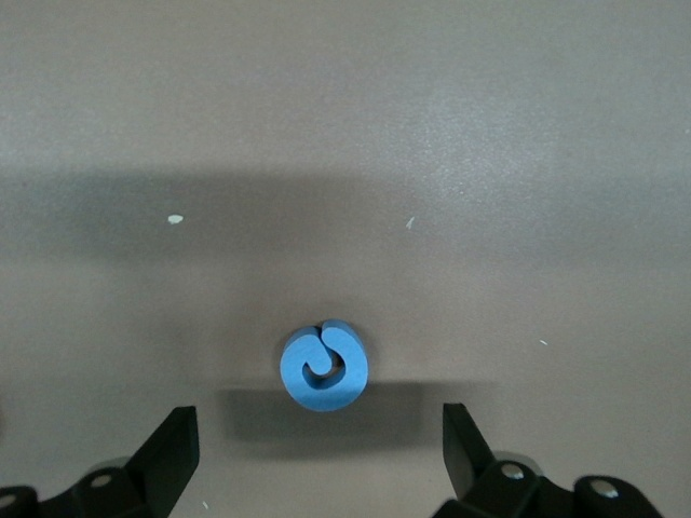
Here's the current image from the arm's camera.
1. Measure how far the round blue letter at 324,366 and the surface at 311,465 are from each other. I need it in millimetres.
46 millimetres.
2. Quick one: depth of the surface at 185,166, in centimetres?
14.2 centimetres.
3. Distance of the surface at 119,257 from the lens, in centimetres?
14.6 centimetres.
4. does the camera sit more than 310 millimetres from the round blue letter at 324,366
Nope.
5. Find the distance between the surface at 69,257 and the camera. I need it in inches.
5.7 inches.
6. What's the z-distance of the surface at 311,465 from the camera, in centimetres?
16.3 centimetres.
